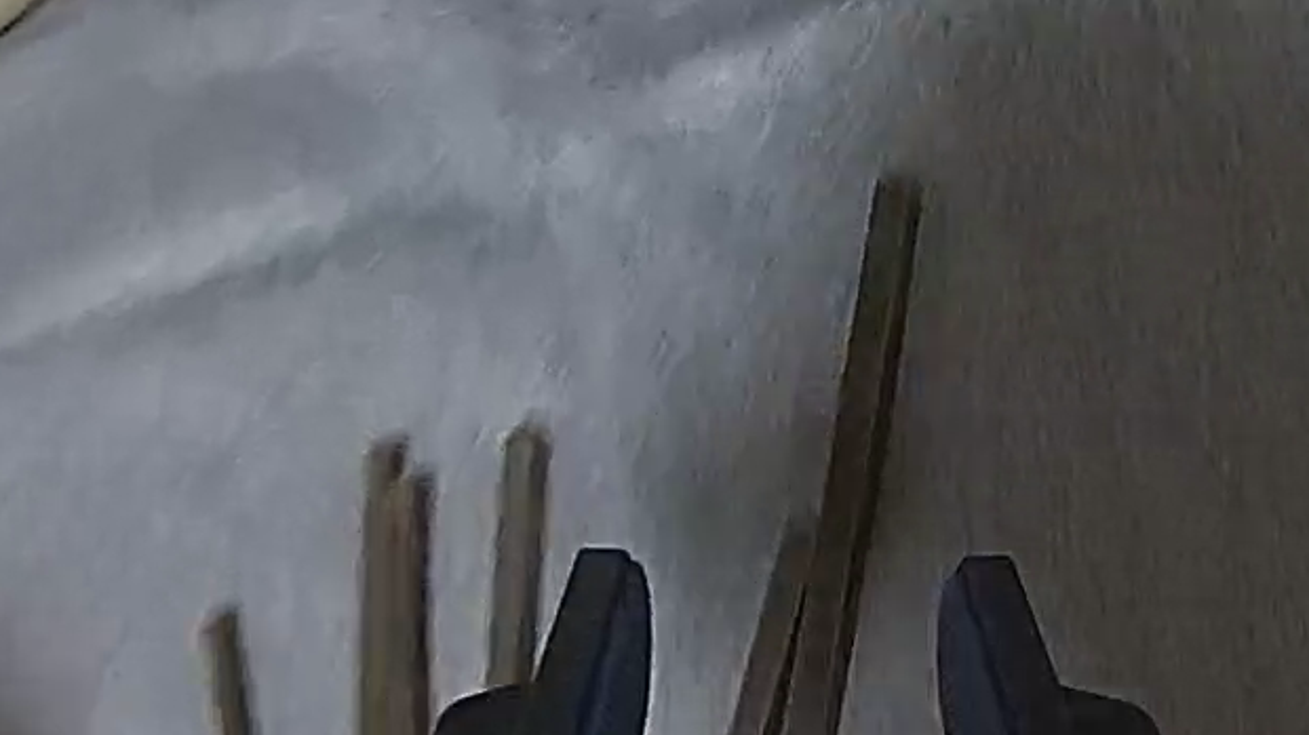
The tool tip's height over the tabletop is 4.4 cm.
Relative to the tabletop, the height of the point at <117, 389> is 0.0 cm.
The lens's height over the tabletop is 16.7 cm.
